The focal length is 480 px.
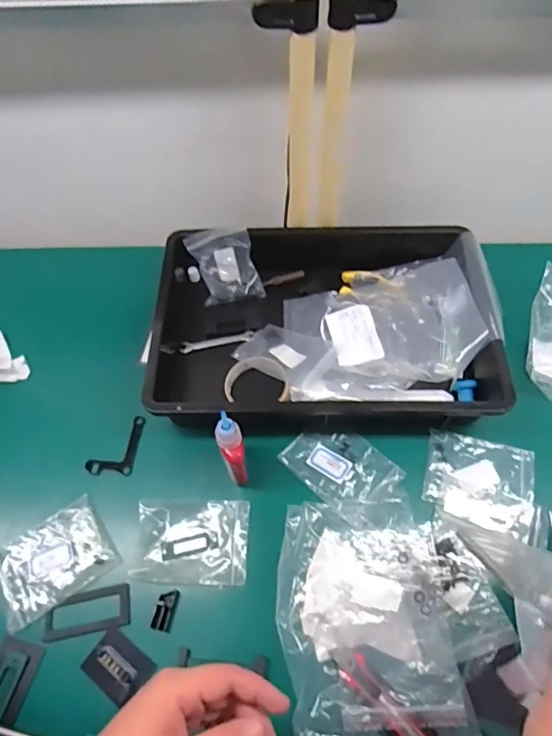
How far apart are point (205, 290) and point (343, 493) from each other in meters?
0.355

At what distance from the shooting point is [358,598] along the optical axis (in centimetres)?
49.9

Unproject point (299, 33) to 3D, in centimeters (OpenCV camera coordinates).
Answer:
(2.4, -33.5, 48.4)

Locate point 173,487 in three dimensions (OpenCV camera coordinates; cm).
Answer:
(-13.1, 15.3, 62.0)

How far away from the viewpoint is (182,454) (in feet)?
2.105

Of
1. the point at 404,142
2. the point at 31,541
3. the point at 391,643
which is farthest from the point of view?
the point at 404,142

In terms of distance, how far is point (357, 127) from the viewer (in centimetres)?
72.4

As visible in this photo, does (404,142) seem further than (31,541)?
Yes

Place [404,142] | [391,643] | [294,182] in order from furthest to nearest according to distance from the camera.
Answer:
[404,142] > [294,182] > [391,643]

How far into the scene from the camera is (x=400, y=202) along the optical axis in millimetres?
814

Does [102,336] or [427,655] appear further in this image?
[102,336]

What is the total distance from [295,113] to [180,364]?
35.1 centimetres

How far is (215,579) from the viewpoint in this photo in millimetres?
549

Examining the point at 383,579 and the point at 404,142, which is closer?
the point at 383,579

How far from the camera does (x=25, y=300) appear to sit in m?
0.747

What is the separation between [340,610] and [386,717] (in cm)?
9.9

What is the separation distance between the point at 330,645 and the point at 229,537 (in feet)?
0.516

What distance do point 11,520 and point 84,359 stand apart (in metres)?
0.262

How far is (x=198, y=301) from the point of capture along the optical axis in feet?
2.364

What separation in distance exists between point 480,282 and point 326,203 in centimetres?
23.7

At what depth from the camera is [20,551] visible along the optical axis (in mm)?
567

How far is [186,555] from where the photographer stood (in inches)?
22.24

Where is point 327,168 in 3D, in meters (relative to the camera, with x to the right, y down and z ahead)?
(0.068, -0.263, 0.639)
